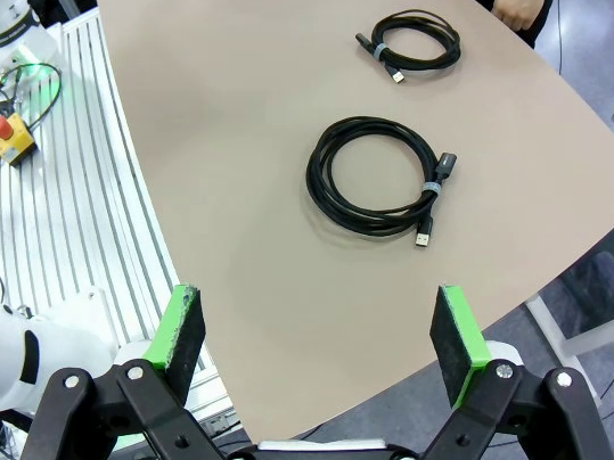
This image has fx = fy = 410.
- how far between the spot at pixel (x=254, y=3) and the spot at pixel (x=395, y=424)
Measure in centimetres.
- approximately 114.8 cm
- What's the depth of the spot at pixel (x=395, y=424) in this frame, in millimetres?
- approximately 1127 mm
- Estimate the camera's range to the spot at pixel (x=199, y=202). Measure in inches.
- approximately 18.0 in
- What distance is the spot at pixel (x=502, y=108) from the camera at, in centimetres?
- approximately 48.9 cm
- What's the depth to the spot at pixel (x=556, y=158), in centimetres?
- approximately 45.2 cm
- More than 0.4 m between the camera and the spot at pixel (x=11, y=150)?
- yes
